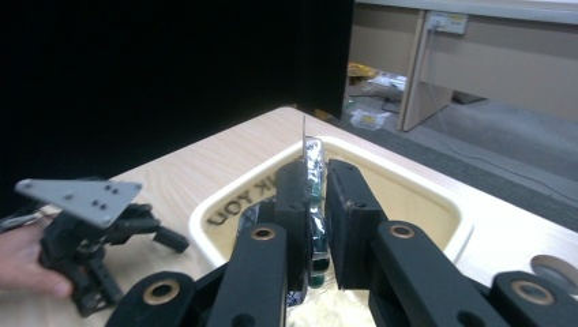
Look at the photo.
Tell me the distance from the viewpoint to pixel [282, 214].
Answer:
From the lens, pixel [282, 214] is about 3.2 in away.
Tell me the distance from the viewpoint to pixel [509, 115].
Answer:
From the lens, pixel [509, 115] is about 77.4 in away.
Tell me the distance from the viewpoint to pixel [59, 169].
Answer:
From the lens, pixel [59, 169] is about 31.8 in away.
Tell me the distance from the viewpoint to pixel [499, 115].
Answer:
From the lens, pixel [499, 115] is about 77.5 in away.
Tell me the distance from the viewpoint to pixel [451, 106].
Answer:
From the lens, pixel [451, 106] is about 82.0 in away.
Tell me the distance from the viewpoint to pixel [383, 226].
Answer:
From the lens, pixel [383, 226] is about 3.0 in away.
